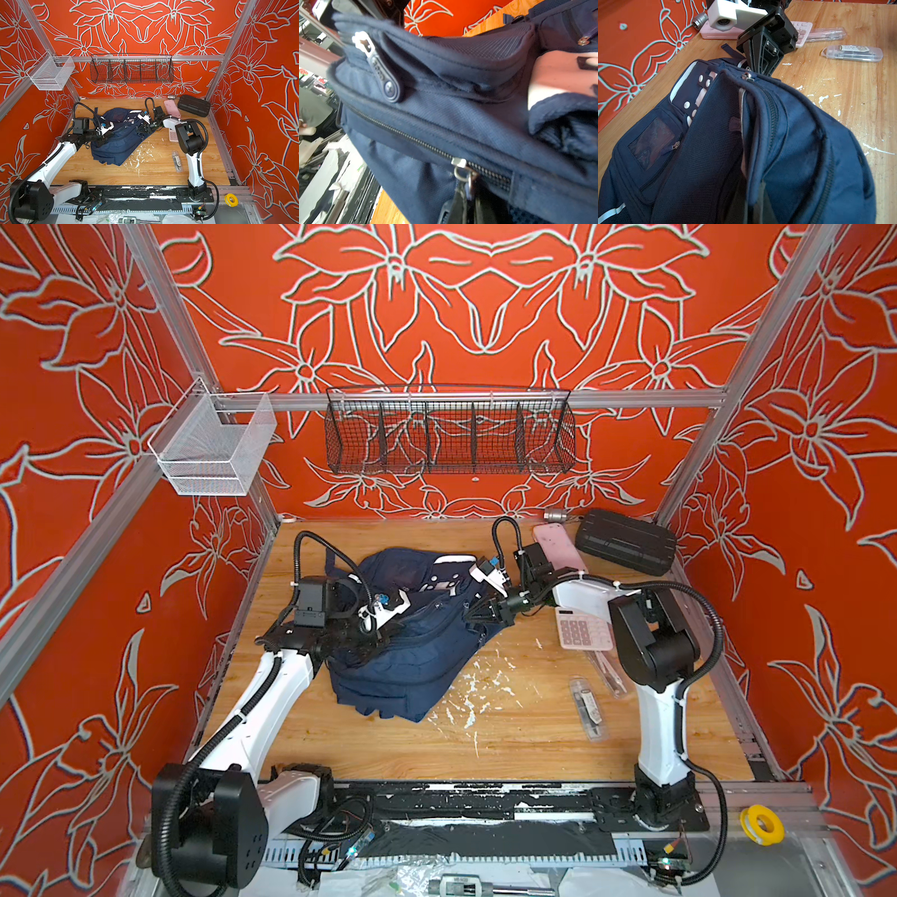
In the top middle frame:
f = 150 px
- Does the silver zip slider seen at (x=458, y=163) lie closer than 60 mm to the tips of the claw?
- yes
